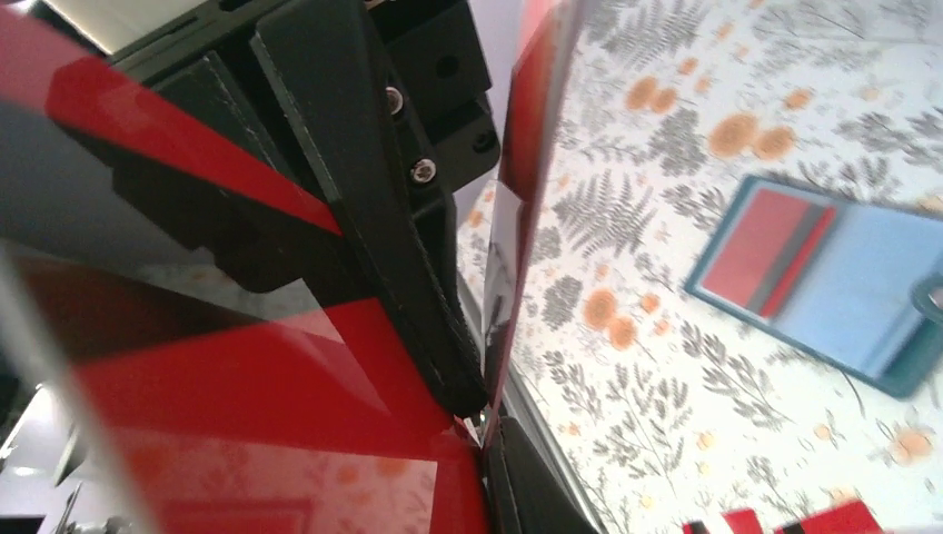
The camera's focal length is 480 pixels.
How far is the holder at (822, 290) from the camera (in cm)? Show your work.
True size ~ 10.1 cm
Edges: (798, 347), (870, 204)
Apparent size = sqrt((870 - 798)**2 + (347 - 204)**2) = 160 px
Depth = focal length * true size / apparent size = 480 * 10.1 / 160 = 30.3 cm
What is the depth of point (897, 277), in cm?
27.3
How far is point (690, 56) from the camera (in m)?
0.492
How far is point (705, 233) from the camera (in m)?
0.405
